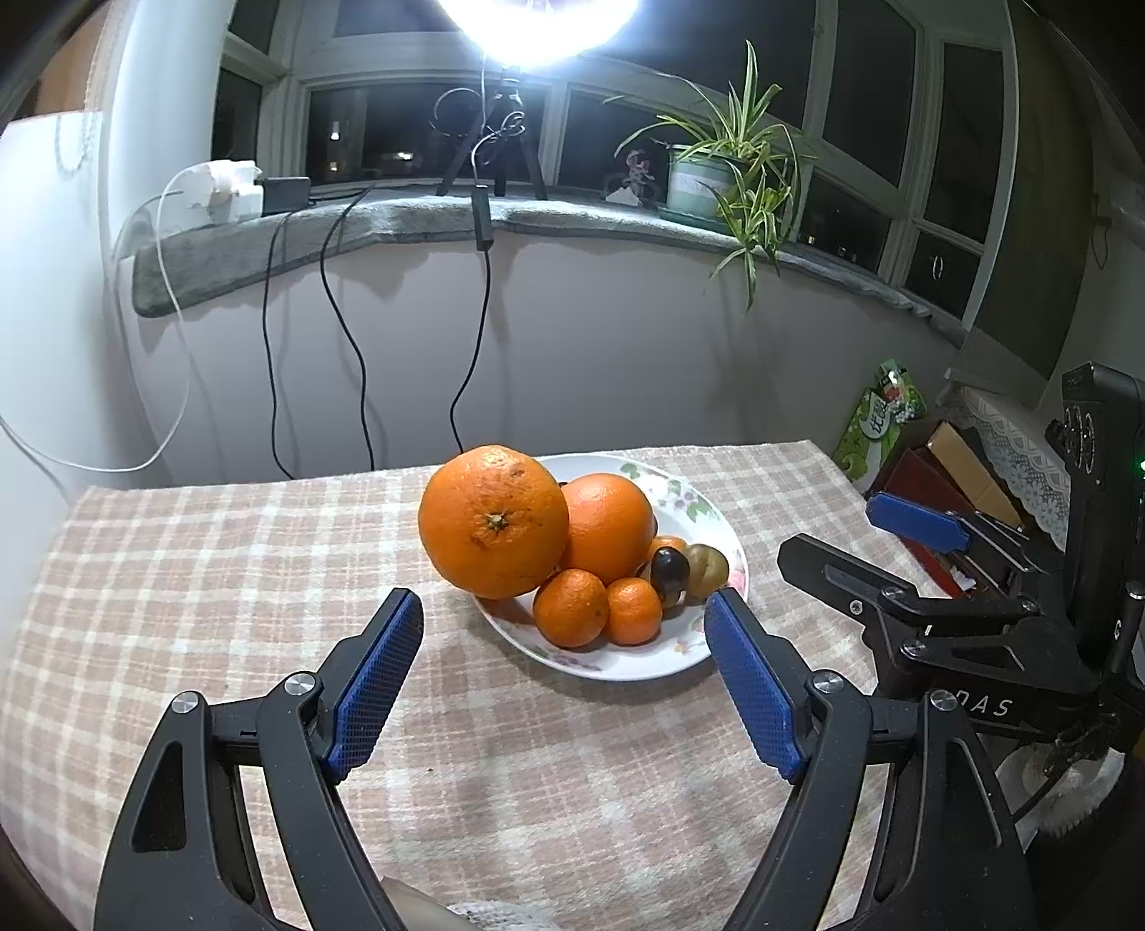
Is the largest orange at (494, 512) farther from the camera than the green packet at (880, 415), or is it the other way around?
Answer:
the green packet
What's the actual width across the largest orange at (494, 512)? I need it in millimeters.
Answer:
69 millimeters
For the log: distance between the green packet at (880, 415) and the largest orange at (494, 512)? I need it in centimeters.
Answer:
80.9 centimeters
